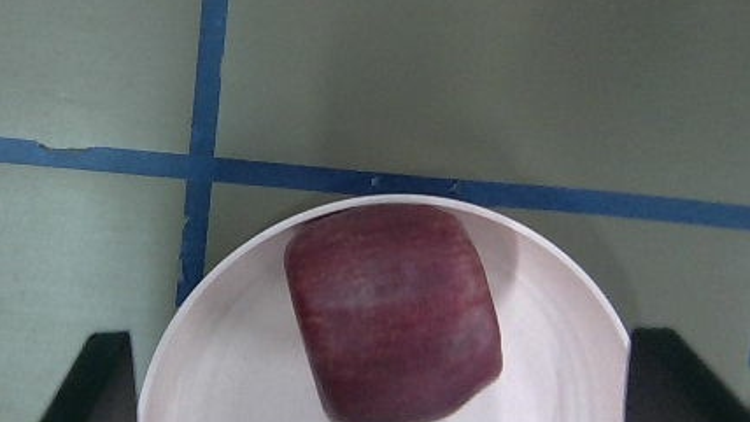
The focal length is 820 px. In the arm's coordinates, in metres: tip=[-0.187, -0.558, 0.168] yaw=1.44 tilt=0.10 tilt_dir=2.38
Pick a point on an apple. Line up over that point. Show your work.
Apple: pixel (388, 282)
Spot straight below the gripper: (340, 232)
Error right in the picture ≈ 0.014 m
Error up in the picture ≈ -0.012 m
Picture right, in the arm's axes = (cos(yaw), sin(yaw)) = (cos(1.44), sin(1.44)) = (0.130, 0.991)
Picture up, in the arm's axes = (-sin(yaw), cos(yaw)) = (-0.991, 0.130)
Move = error right · picture right + error up · picture up = 0.014 · (0.130, 0.991) + (-0.012) · (-0.991, 0.130) = (0.014, 0.012) m
Target = tip + move = (-0.187, -0.558) + (0.014, 0.012) = (-0.173, -0.546) m
Distance to move = √(0.014² + 0.012²) = 0.018 m
Lined up to begin with (within 0.02 m)? 0.018 < 0.02, so yes
